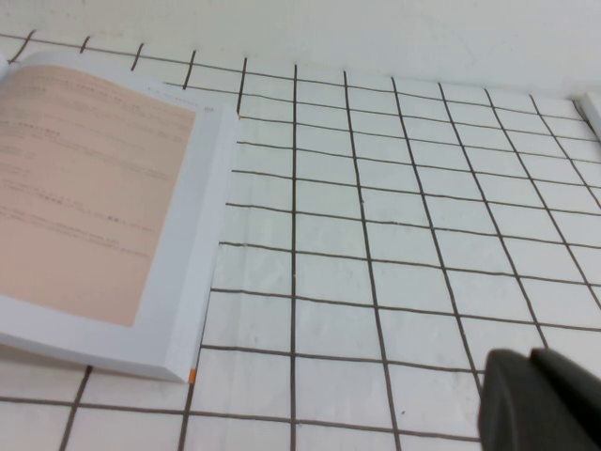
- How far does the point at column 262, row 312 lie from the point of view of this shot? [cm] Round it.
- approximately 32 cm
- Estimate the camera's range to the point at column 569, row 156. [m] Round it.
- approximately 0.52 m
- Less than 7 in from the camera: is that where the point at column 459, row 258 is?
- no
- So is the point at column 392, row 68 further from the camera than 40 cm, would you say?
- yes
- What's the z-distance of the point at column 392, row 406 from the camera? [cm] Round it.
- approximately 29 cm
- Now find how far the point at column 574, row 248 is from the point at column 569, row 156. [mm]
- approximately 139 mm
